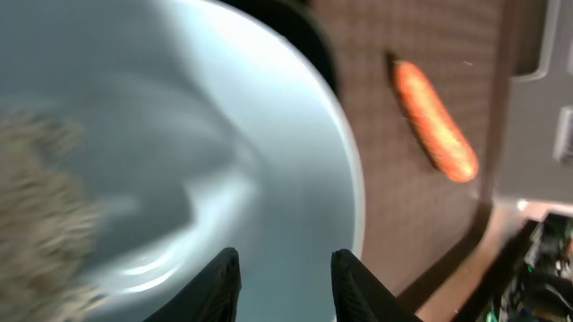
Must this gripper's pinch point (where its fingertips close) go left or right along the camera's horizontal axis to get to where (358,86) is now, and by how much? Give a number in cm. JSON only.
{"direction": "right", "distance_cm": 4.0}

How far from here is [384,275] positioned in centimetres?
21.5

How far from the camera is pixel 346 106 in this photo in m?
0.160

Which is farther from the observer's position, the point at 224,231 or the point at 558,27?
the point at 558,27

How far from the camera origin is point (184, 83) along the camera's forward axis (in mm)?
100

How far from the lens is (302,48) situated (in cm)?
13.4

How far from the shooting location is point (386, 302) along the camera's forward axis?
6.0cm

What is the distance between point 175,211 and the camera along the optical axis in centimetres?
10.6

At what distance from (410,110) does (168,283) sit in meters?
0.171

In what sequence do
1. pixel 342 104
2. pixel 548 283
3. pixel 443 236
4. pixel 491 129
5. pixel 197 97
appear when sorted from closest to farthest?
pixel 197 97 < pixel 342 104 < pixel 443 236 < pixel 491 129 < pixel 548 283

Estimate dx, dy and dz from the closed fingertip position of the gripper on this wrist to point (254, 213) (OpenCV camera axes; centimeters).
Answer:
(-1.4, -1.1, 3.3)

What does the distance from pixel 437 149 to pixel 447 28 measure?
0.098 meters

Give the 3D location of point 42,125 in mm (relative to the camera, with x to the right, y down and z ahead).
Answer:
(-67, -10, 79)

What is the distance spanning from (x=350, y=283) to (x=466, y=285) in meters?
0.385

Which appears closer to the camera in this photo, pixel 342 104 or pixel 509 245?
pixel 342 104

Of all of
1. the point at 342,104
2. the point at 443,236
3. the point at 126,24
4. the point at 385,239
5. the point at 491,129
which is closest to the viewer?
the point at 126,24

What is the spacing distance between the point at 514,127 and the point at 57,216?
43.4 centimetres

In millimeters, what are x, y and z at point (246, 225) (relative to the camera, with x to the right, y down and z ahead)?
(-18, 28, 127)

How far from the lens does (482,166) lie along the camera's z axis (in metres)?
0.329

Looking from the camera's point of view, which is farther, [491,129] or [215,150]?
[491,129]

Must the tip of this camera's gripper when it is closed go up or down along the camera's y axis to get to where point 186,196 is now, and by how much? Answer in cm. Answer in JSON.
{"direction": "up", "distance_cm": 2.1}

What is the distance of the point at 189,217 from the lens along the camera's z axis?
111 mm

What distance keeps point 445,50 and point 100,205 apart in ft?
0.823

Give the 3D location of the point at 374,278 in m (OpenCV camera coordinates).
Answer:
(0.021, 0.029, 0.071)

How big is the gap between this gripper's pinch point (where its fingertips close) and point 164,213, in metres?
0.047

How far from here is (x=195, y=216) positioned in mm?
112

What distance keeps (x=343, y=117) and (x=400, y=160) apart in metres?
0.073
